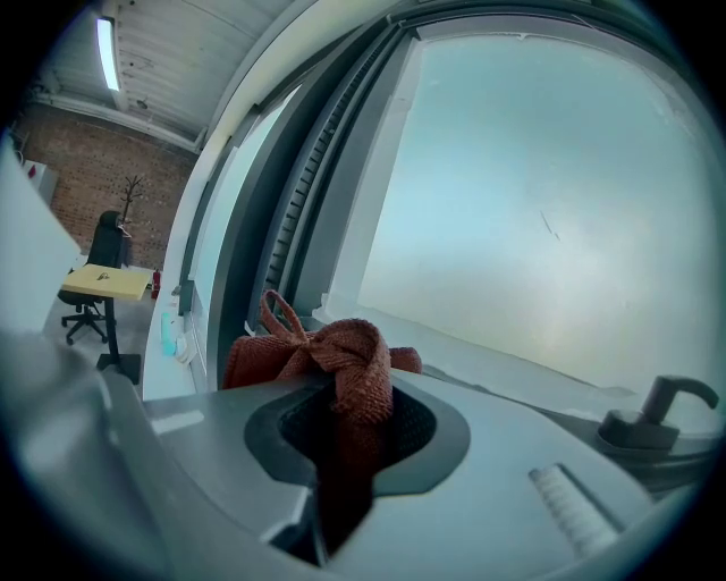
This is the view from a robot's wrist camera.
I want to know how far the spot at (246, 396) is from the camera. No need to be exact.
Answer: 6 cm
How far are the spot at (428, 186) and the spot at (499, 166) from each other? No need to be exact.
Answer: 8 cm
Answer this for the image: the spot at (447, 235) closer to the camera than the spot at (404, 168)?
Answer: yes
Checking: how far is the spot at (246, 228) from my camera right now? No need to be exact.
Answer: 17 cm
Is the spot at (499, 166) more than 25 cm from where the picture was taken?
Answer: no
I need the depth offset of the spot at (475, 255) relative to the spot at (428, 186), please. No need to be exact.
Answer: -3 cm
